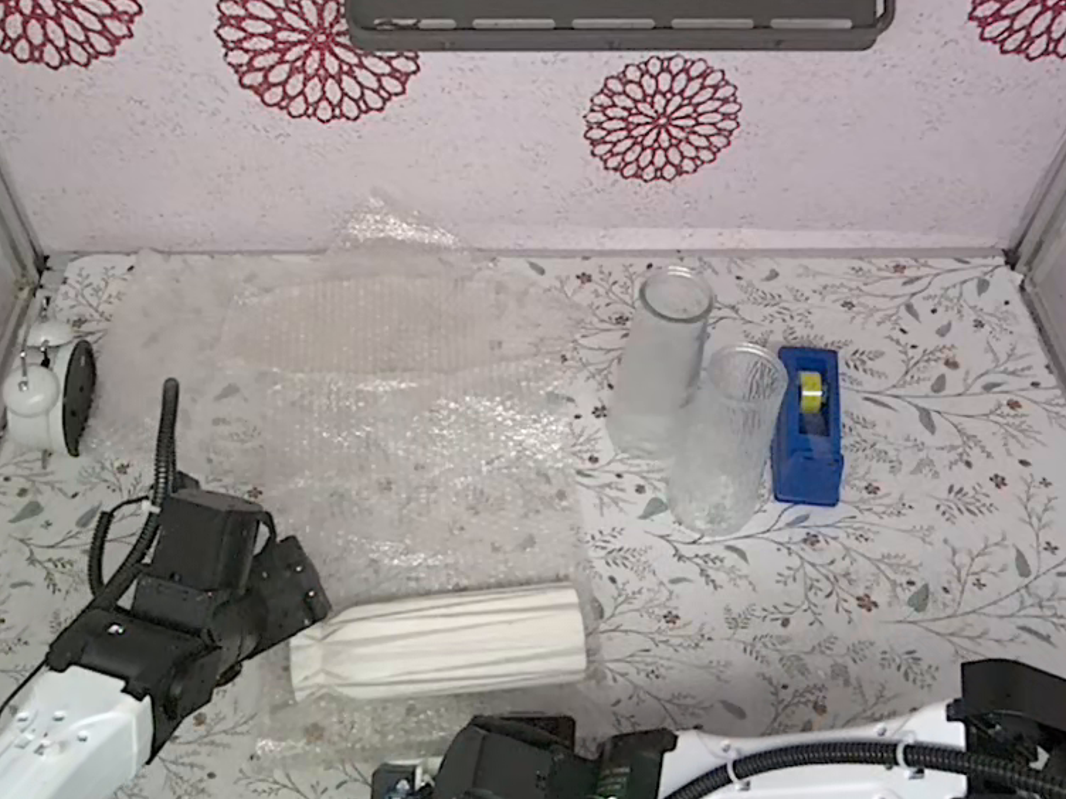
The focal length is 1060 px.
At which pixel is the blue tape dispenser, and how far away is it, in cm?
(807, 461), 98.1 cm
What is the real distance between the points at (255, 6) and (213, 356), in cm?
36.9
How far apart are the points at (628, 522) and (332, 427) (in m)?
0.305
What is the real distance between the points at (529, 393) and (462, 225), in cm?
27.7
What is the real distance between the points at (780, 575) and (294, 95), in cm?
69.1
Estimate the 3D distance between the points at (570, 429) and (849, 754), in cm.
58.9
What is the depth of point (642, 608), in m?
0.958
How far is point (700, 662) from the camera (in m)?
0.929
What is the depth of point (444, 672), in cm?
85.3
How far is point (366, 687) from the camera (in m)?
0.861
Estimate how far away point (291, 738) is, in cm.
88.0
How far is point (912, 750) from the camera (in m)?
0.488
